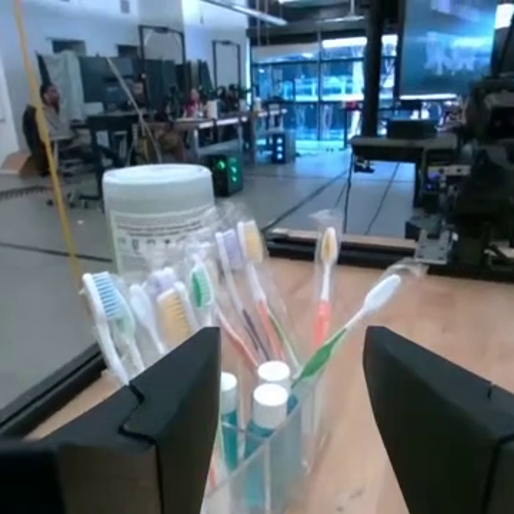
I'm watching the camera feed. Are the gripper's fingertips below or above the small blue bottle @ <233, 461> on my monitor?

Above.

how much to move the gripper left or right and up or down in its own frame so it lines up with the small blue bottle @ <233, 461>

Left: 2.0 cm / down: 16.8 cm.

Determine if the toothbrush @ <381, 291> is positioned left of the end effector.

Nope.

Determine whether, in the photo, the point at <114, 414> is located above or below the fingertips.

Below.

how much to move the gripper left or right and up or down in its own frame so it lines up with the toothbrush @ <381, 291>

Right: 8.5 cm / down: 7.8 cm.

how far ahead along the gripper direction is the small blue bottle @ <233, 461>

14.0 cm.

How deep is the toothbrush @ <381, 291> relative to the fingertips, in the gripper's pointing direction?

20.8 cm.

